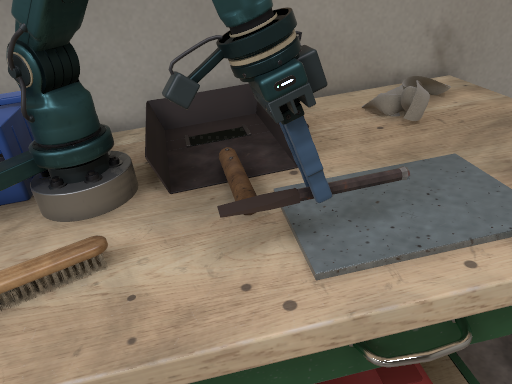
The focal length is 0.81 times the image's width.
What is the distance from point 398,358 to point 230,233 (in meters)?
0.236

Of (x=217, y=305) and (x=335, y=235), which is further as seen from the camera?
(x=335, y=235)

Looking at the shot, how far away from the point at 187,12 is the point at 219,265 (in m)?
0.580

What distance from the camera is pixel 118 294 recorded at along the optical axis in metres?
0.445

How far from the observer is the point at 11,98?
0.795 m

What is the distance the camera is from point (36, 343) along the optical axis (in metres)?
0.397

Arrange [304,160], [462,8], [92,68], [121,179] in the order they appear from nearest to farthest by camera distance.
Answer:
1. [304,160]
2. [121,179]
3. [92,68]
4. [462,8]

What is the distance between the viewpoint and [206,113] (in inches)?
34.86

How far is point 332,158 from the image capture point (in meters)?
0.674

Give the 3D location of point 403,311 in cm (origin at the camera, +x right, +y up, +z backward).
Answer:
(13.8, -11.2, -39.1)

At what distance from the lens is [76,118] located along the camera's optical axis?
561 millimetres

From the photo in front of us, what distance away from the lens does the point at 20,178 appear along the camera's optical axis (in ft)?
1.865

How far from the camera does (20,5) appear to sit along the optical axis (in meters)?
0.473

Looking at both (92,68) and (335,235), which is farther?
(92,68)

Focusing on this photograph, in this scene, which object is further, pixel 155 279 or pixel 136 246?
pixel 136 246

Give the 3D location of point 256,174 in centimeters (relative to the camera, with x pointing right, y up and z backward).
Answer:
(0.1, 2.7, -64.8)

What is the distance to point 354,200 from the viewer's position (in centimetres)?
53.7

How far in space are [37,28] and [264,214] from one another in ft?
1.141

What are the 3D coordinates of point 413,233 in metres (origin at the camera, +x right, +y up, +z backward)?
(0.175, -0.046, -0.463)

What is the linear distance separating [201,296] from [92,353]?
11.2cm

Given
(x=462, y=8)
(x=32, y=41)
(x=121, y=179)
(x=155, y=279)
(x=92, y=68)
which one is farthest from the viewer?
(x=462, y=8)

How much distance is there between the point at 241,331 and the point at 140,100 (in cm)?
65.1

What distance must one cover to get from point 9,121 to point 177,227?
1.071 ft
